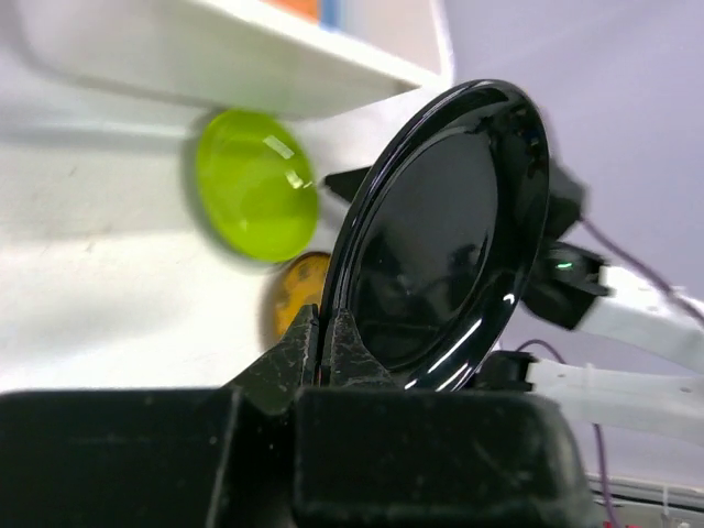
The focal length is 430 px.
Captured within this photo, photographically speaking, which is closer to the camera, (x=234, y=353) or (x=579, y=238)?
(x=234, y=353)

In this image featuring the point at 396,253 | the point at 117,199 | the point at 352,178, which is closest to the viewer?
the point at 396,253

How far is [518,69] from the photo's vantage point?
78.9cm

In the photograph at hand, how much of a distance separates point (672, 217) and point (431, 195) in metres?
0.683

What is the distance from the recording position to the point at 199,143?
38.6cm

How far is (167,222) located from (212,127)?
10.2cm

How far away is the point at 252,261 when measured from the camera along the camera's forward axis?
42.0cm

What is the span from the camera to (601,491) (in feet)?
2.435

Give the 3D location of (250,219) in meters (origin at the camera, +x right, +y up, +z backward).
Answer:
(-0.091, 0.047, -0.421)

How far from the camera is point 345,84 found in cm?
36.1

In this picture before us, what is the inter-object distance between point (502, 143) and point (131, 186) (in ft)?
0.905

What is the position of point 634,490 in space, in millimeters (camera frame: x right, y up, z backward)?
(507, -388, -746)

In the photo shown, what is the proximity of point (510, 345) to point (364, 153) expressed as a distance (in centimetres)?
50.7

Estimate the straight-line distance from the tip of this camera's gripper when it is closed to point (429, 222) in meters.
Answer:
0.075

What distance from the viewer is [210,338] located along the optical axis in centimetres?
37.3

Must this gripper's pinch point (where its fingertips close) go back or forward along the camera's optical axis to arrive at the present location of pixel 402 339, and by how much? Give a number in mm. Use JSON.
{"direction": "forward", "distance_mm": 61}

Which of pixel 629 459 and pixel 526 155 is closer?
pixel 526 155

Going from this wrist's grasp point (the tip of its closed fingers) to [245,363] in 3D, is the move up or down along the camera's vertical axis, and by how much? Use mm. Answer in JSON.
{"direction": "down", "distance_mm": 71}

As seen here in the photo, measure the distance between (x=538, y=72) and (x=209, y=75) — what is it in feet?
2.220

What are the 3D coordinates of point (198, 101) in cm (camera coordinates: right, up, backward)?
(-12.6, 14.5, -37.3)

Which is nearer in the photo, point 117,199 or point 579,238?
point 117,199

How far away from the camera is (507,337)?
860 millimetres

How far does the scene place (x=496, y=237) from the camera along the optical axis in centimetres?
23.8

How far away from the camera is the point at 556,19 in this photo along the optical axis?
74.3 centimetres

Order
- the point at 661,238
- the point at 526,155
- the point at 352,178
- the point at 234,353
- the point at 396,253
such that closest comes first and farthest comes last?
the point at 396,253 < the point at 526,155 < the point at 234,353 < the point at 352,178 < the point at 661,238

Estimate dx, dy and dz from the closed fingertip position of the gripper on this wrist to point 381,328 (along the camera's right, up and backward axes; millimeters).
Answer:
(22, -11, -48)

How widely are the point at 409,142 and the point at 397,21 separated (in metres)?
0.364
